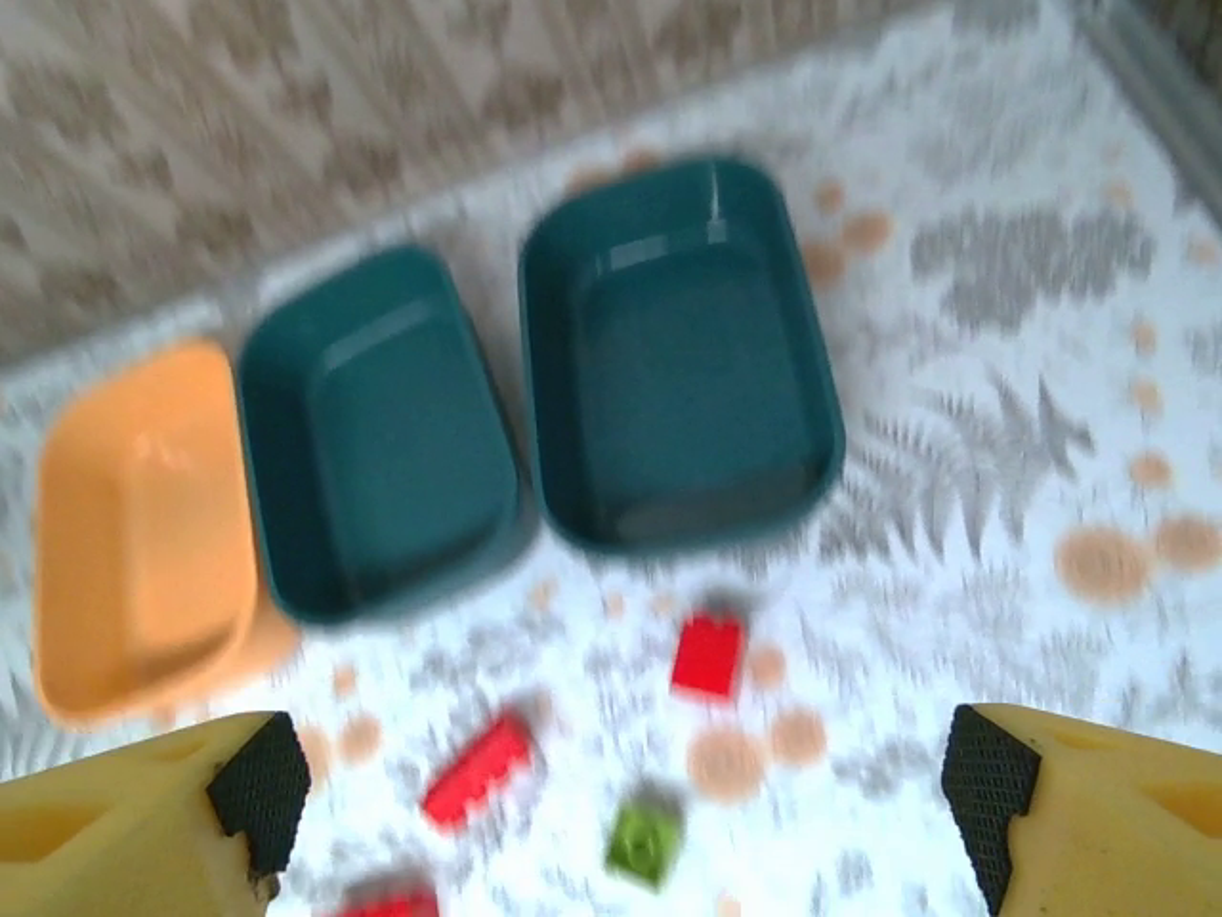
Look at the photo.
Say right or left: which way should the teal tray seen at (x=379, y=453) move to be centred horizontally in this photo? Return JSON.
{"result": "right"}
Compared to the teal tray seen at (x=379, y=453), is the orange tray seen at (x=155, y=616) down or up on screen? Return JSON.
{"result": "down"}
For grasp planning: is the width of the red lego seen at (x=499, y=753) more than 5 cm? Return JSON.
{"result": false}
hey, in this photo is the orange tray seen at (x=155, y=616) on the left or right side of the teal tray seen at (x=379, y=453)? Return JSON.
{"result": "left"}
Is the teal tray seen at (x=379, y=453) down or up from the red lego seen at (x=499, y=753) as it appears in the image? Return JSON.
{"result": "up"}
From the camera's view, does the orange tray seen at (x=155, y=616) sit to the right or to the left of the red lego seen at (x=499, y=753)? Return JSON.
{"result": "left"}
